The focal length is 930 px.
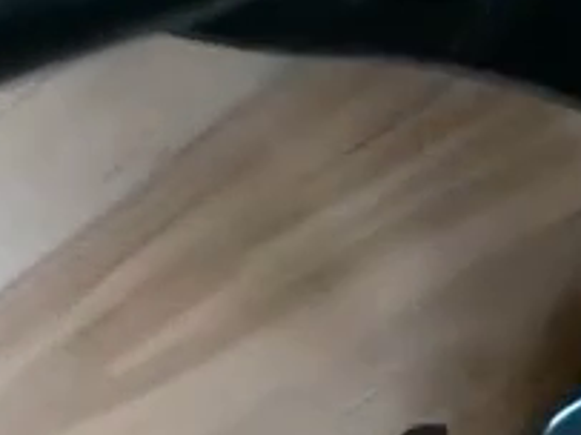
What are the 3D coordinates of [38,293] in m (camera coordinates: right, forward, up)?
(-0.028, 0.115, -0.009)

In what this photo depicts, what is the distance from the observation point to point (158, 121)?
11.0cm

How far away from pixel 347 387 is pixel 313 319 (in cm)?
1.1

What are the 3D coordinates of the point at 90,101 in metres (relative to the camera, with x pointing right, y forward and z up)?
(-0.021, 0.109, 0.012)

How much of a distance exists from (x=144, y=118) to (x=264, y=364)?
3.4cm

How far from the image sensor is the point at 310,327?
0.12 metres

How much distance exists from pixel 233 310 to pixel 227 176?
1.7cm

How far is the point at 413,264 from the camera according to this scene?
0.12 meters

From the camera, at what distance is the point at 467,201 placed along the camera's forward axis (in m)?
0.12

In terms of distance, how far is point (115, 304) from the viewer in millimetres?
116

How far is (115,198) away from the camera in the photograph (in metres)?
0.11

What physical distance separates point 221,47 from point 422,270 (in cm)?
3.7

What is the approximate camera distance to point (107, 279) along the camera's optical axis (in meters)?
0.12

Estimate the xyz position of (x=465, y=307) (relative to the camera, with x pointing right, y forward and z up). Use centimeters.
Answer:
(2.3, 12.0, -1.2)

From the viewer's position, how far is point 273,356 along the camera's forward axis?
12.1 centimetres

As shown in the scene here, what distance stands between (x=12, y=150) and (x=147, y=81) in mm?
16

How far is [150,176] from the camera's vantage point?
0.11 metres
